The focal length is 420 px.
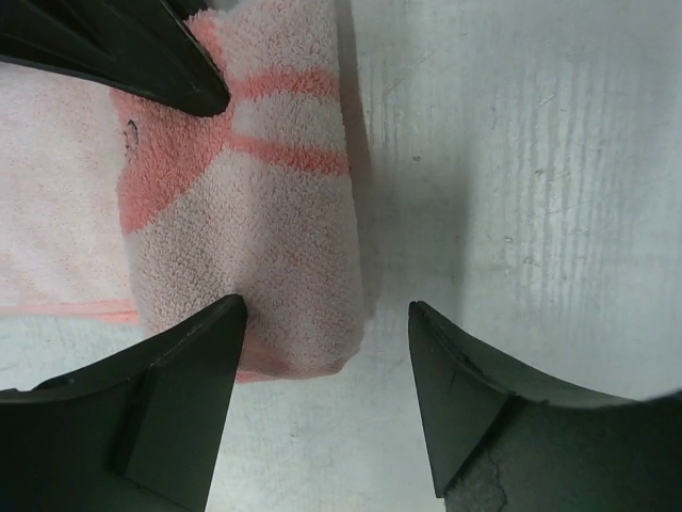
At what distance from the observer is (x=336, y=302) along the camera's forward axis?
144 millimetres

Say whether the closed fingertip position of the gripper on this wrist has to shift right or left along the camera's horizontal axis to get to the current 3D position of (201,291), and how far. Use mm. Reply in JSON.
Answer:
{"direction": "left", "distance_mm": 44}

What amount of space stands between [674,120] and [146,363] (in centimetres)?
16.7

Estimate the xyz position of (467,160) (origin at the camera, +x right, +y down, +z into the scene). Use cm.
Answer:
(4.6, -3.6, 15.0)

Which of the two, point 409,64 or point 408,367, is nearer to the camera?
point 409,64

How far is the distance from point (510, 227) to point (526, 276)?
0.02m

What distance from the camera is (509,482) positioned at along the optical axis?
0.214 feet

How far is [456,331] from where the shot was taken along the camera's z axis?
0.366 ft

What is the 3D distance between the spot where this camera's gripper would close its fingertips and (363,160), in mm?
58

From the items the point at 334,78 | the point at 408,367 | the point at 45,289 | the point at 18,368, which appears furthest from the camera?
the point at 18,368

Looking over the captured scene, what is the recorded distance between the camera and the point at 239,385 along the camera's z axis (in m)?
0.21

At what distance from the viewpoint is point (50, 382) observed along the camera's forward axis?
7.5cm

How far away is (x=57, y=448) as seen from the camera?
0.182 ft

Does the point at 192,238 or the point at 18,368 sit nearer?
the point at 192,238

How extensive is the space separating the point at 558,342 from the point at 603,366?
0.02m

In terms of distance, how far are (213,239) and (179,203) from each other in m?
0.02

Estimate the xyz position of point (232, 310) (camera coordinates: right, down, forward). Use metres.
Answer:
(-0.035, 0.016, 0.137)

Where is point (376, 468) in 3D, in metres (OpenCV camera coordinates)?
(0.019, 0.102, 0.205)

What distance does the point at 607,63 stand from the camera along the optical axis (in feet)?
0.43

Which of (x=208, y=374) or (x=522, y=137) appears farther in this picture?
(x=522, y=137)

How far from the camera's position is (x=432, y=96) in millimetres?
146

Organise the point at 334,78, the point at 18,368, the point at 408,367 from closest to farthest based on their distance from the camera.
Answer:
the point at 334,78 < the point at 408,367 < the point at 18,368

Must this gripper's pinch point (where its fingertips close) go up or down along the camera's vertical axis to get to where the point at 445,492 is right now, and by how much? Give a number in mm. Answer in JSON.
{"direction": "down", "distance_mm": 38}

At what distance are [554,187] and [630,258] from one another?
37 mm

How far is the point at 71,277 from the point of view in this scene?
0.700 ft

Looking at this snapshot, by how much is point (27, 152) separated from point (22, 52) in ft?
0.28

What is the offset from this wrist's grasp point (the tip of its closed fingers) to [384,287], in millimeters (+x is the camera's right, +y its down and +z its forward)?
(24, -6, 24)
